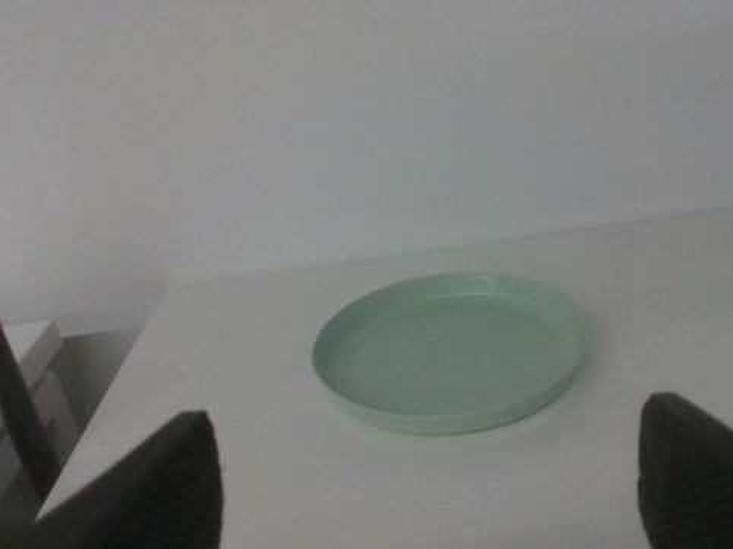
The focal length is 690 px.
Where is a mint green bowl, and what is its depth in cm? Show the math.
Location: (446, 356)
Edges: (313, 353), (582, 353)
Size in pixels = 582 - 313 = 269 px
Real size: about 17.7 cm
Depth = focal length * real size / size in pixels = 690 * 17.7 / 269 = 45.4 cm
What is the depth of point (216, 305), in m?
0.596
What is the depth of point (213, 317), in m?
0.574
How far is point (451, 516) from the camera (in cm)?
33.2
